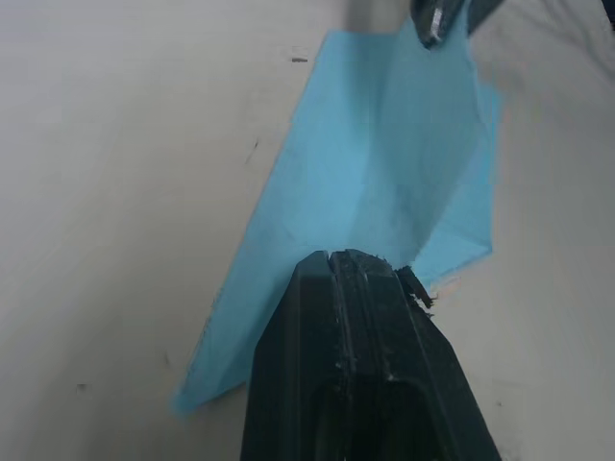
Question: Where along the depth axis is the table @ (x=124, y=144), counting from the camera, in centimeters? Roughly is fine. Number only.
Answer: 12

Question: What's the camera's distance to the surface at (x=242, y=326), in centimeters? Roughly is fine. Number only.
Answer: 9

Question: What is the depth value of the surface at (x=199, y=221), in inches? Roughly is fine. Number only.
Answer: 4

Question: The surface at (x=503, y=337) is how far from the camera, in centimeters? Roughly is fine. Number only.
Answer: 11

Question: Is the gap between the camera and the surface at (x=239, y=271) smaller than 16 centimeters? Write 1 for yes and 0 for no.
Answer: 1

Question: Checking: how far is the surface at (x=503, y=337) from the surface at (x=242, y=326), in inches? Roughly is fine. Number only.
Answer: 3

